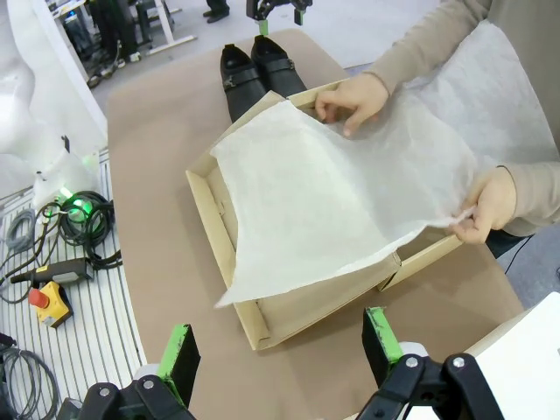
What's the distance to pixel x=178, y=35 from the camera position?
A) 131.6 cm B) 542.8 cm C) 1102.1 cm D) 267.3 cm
D) 267.3 cm

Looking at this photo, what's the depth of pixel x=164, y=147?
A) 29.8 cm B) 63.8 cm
B) 63.8 cm

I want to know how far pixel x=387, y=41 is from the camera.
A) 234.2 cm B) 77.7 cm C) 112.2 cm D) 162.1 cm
A) 234.2 cm

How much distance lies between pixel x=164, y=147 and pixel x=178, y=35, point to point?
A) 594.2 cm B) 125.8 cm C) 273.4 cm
C) 273.4 cm

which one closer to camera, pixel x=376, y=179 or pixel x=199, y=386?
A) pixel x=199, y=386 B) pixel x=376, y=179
A) pixel x=199, y=386

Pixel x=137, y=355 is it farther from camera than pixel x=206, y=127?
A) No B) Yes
A) No

